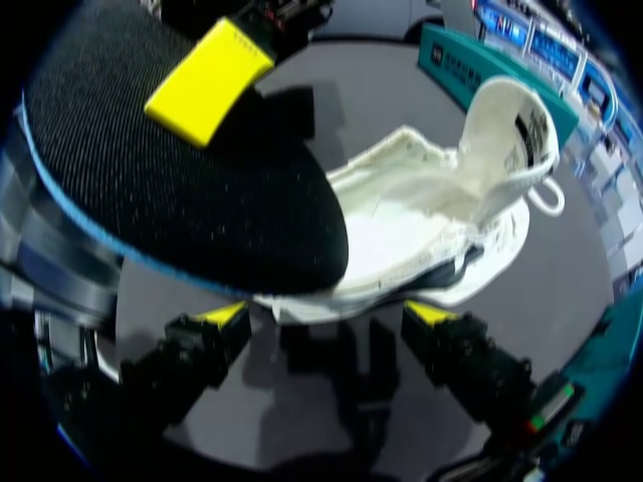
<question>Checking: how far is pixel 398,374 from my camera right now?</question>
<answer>In this image, the depth of pixel 398,374 is roughly 0.147 m.</answer>
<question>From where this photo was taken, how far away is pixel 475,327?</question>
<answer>From where the picture was taken, pixel 475,327 is about 0.061 m away.</answer>
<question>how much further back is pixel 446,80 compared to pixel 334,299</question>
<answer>Measured from the camera, pixel 446,80 sits behind pixel 334,299 by 0.226 m.</answer>
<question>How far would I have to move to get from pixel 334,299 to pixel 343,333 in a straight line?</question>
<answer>Measured point to point, pixel 334,299 and pixel 343,333 are 0.081 m apart.</answer>
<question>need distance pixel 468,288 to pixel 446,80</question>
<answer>The estimated distance from pixel 446,80 to pixel 468,288 is 0.456 m.</answer>
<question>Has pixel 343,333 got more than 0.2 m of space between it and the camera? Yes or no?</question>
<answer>no</answer>
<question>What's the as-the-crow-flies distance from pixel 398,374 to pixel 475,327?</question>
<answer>The direct distance between pixel 398,374 and pixel 475,327 works out to 0.122 m.</answer>
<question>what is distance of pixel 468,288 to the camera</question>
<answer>From the viewpoint of this photo, pixel 468,288 is 0.151 m away.</answer>
